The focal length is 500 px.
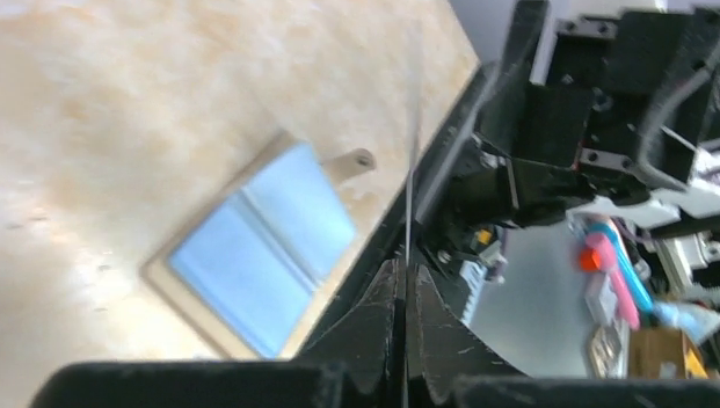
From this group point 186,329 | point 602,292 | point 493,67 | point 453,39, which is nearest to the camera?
point 186,329

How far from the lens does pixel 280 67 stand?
416mm

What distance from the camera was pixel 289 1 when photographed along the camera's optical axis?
44.3 cm

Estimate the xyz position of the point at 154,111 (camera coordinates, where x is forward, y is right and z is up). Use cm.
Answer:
(32.7, -12.8, 5.8)

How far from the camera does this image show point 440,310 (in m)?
0.102

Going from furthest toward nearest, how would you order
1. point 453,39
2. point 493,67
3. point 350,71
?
point 493,67, point 453,39, point 350,71

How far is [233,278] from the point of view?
12.95 inches

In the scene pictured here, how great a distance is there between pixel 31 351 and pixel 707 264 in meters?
1.642

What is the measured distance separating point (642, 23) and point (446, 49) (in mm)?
386

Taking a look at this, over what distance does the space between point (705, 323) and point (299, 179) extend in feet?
11.469

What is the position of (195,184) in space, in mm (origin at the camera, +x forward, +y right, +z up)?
(336, -106, 12)

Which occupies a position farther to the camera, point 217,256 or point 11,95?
point 217,256

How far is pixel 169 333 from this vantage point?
0.300m

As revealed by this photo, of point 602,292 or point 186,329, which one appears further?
point 602,292

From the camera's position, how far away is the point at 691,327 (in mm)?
2935

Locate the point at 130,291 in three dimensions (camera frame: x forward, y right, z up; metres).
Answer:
(0.290, -0.127, -0.049)

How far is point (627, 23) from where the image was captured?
0.281m

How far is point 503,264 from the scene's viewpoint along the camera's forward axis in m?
0.613

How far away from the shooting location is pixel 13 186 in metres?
0.261

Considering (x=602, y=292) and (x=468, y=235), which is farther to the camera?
(x=602, y=292)

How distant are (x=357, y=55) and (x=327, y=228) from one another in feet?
0.651

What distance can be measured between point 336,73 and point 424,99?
0.144 meters

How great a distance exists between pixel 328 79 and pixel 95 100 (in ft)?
0.676
